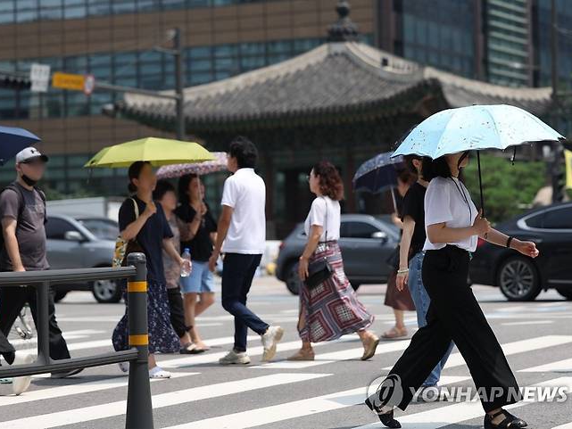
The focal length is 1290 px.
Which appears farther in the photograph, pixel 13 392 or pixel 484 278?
pixel 484 278

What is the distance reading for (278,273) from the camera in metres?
24.2

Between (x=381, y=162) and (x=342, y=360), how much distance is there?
7.68ft

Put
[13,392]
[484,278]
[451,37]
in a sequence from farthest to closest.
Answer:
[451,37] > [484,278] > [13,392]

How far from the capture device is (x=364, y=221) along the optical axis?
24.0 metres

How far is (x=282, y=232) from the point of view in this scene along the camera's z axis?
135 feet

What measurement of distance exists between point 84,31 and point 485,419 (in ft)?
183

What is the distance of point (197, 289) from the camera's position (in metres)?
12.8

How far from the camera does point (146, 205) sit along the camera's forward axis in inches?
404

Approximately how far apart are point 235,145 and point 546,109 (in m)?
33.3

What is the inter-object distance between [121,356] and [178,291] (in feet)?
16.5

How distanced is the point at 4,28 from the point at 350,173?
30227 millimetres

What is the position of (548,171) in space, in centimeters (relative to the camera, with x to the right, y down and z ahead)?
(726, -119, 3558)

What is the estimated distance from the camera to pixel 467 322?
714 centimetres

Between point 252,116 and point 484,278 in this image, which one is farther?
point 252,116

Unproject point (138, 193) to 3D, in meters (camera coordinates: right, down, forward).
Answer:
(-1.18, -0.16, 10.33)

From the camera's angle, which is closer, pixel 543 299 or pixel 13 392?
pixel 13 392

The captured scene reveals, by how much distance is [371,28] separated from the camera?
53931 mm

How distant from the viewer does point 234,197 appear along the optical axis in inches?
430

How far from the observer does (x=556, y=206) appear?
62.5 feet

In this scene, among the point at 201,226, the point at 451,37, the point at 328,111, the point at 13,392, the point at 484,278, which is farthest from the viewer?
the point at 451,37

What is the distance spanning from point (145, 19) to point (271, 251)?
27001mm

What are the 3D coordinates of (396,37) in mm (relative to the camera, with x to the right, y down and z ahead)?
(4648, -7459, 53992)
